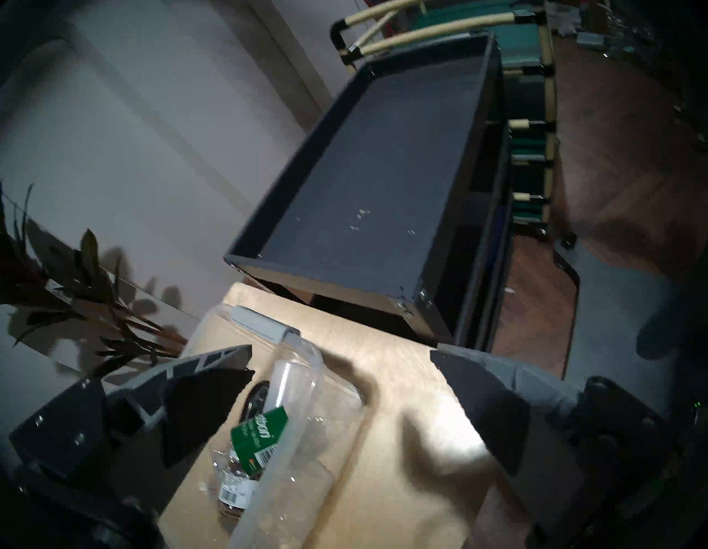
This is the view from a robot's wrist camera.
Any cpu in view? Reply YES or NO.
NO
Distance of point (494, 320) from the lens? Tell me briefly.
Looks like 37.4 inches.
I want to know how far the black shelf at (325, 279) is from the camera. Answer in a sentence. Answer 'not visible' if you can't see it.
That's 12.5 inches.
